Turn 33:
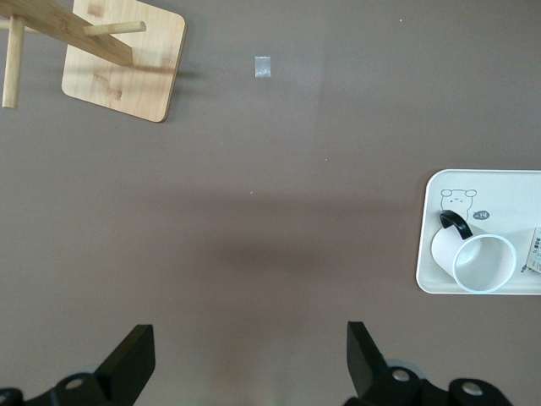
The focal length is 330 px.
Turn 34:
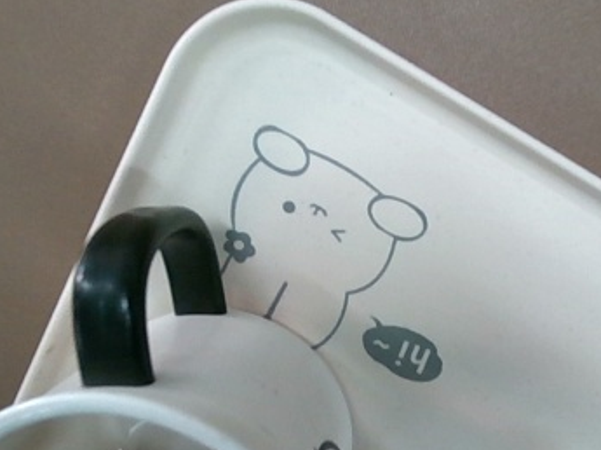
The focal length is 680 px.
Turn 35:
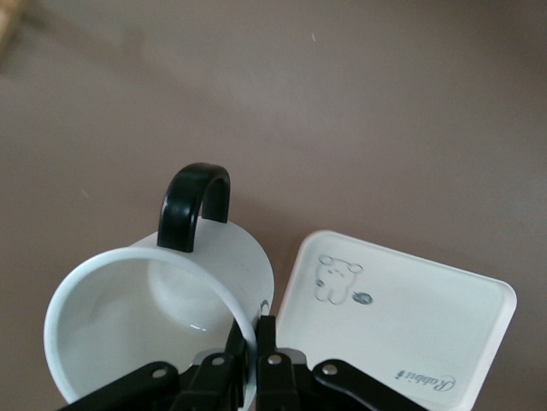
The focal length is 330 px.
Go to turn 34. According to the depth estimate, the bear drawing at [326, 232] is 0.214 m from the camera.
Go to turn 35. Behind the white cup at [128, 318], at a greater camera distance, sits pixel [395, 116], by 0.228 m.
